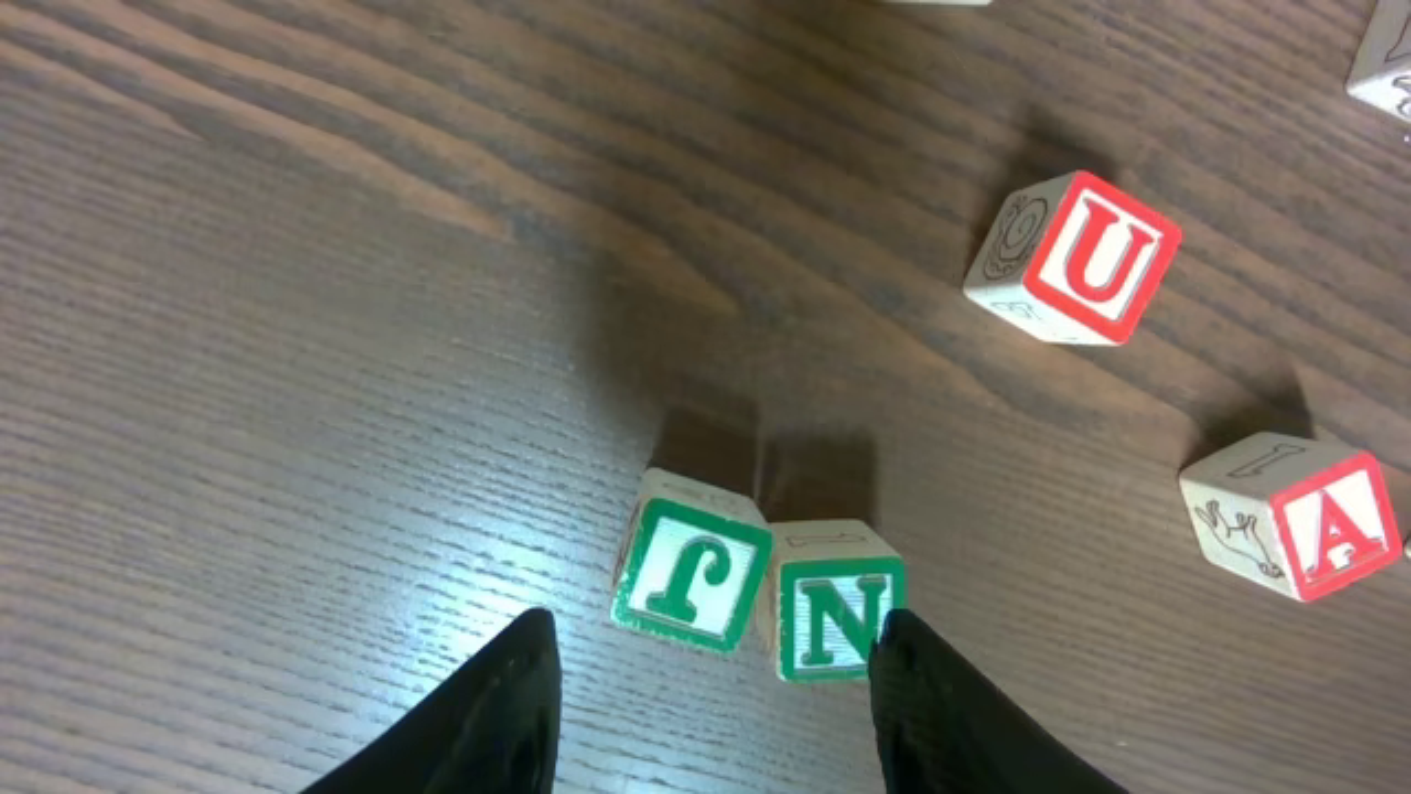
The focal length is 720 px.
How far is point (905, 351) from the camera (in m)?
0.189
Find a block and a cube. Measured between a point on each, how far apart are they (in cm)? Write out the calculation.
Block: pixel (1081, 245), depth: about 16.0 cm
Cube: pixel (693, 561), depth: about 15.8 cm
Gap across the image: about 11.2 cm
Depth gap = 16.0 - 15.8 = 0.2 cm
Total distance = sqrt(gap across the image^2 + depth gap^2) = sqrt(11.2^2 + 0.2^2) = 11.2 cm
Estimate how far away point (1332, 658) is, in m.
0.213
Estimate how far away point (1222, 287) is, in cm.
19.7
